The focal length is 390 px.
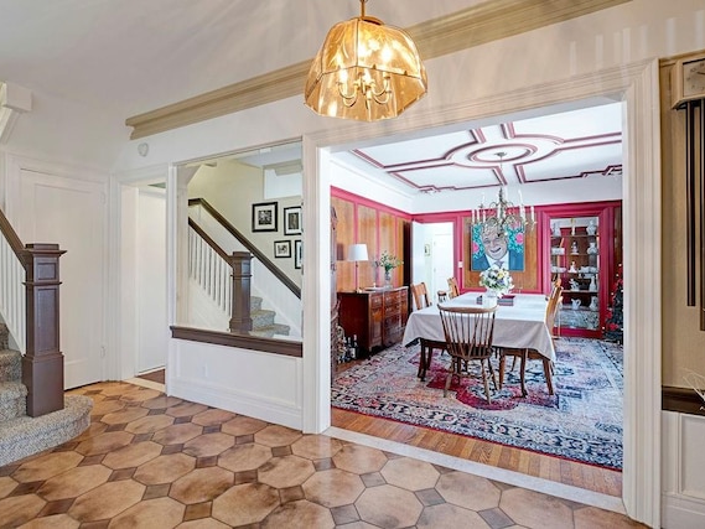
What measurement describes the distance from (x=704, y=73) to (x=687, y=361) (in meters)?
1.34

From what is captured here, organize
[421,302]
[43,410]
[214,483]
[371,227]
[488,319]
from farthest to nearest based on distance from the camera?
[371,227], [421,302], [488,319], [43,410], [214,483]

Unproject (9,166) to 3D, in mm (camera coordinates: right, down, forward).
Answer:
(-3076, -877, 3445)

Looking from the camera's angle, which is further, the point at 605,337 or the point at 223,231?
the point at 605,337

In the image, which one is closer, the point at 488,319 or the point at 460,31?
the point at 460,31

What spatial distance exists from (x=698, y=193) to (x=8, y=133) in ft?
16.1

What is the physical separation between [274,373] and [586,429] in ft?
8.08

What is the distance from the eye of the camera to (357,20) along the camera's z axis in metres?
1.49

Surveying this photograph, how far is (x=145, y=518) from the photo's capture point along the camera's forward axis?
1.98 m

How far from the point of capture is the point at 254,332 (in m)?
3.31

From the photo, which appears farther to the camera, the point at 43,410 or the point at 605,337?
the point at 605,337

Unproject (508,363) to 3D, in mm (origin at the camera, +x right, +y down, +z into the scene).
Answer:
(1955, 1244, 4938)

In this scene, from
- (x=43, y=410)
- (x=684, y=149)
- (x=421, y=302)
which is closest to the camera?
(x=684, y=149)

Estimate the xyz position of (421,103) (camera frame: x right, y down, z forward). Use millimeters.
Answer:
(445, -1036, 2522)

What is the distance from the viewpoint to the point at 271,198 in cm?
350

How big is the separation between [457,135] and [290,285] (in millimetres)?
2485

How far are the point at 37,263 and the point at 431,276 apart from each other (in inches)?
276

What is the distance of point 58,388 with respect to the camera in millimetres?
2940

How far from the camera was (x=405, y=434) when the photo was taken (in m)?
2.95

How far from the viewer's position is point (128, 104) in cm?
360

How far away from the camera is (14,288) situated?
311 cm

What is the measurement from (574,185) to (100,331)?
24.2ft

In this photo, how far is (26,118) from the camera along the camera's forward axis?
3.33 metres
